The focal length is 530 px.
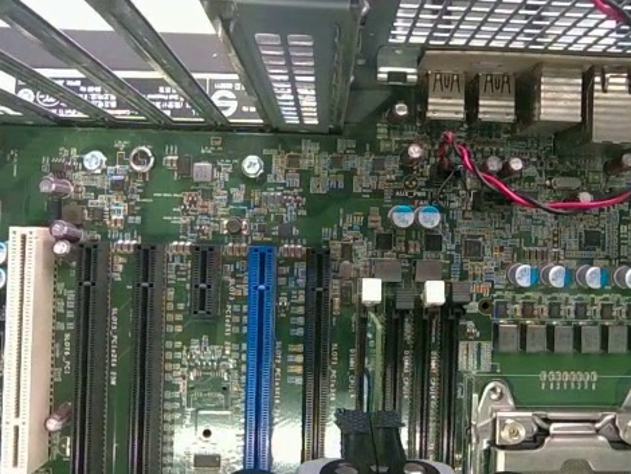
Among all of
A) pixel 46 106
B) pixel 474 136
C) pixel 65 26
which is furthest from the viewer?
pixel 474 136

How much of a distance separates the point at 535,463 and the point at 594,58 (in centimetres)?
14.4

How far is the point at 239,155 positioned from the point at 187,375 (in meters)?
0.09

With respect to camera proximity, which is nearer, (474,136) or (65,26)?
(65,26)

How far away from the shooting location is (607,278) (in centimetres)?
19.7

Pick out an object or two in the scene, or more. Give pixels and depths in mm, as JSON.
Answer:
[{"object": "slot brackets", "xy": [116, 23], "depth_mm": 107}, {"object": "motherboard", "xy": [317, 250], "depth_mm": 198}]

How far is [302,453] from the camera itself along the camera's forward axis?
0.20m

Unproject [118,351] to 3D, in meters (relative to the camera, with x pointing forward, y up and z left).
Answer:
(0.201, -0.043, 0.073)

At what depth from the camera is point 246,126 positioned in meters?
0.20

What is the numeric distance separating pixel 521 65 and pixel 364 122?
5.9 cm

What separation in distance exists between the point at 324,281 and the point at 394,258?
1.10 inches

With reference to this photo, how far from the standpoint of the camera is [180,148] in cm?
20.2

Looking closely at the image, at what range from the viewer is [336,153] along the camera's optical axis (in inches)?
7.91

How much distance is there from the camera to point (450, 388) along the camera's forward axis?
7.77 inches

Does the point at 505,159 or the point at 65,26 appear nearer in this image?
the point at 65,26

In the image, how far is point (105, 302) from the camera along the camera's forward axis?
200 mm

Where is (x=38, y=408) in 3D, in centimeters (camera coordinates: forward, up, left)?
(19.4, -6.2, 9.9)

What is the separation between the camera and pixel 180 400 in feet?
0.66
